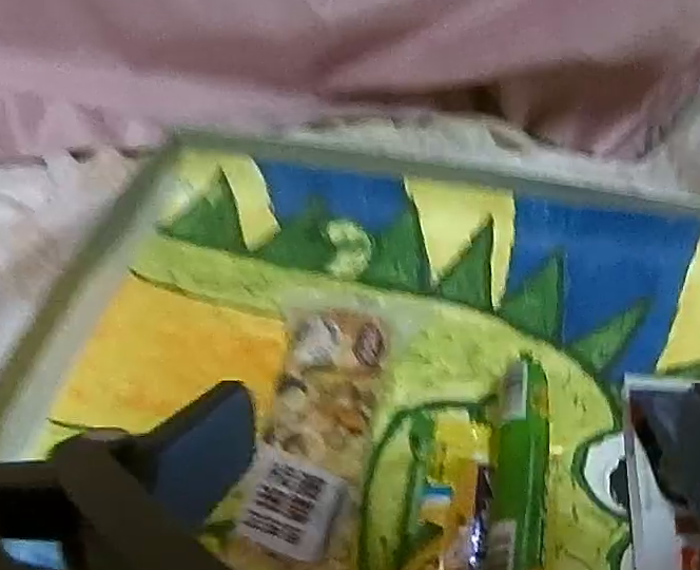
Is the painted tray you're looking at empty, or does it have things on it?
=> It has things on it
I want to know how far the green stick snack at pixel [520, 464] is from the yellow packet at pixel [449, 517]. Report lengths in mm.
=> It comes to 30 mm.
Check if the shallow tray at pixel [80, 285] is closer to camera than the yellow packet at pixel [449, 517]. Reply YES or NO.
=> NO
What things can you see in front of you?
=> I see a tray painted with a green spiky creature, a see-through pack with a barcode label, a yellow packet, a green stick-shaped item, a dark and white item at the right, and pink and white cloth behind.
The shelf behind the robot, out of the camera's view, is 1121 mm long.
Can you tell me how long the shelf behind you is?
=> 1121 mm
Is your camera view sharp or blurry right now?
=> Blurry
